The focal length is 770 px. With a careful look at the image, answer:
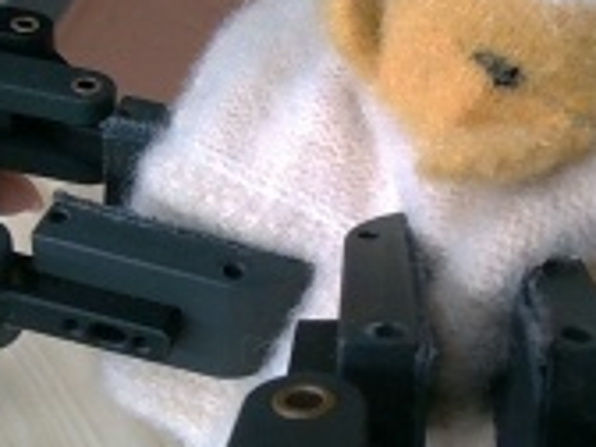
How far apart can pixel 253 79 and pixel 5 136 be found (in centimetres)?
5.4

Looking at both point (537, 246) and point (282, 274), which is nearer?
point (537, 246)

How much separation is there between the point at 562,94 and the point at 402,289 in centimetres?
2.8

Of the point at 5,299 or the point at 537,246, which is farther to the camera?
the point at 5,299

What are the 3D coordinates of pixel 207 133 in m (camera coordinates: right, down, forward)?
(-0.015, -0.015, 0.133)

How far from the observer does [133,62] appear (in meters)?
0.225

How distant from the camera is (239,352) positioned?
0.411ft

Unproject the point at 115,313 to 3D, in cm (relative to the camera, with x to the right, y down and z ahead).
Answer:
(-2.7, 1.4, 11.9)

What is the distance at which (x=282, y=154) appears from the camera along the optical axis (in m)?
0.130

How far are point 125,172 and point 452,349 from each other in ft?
0.261

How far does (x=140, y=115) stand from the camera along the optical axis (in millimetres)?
145

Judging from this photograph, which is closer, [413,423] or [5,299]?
[413,423]

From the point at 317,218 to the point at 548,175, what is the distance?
0.156 ft

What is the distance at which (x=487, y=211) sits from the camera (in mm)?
90

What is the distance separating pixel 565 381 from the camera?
0.068 m

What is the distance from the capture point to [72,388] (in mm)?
283

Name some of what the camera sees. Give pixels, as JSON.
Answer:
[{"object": "bear", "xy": [509, 44]}]

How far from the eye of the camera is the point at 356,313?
77 millimetres
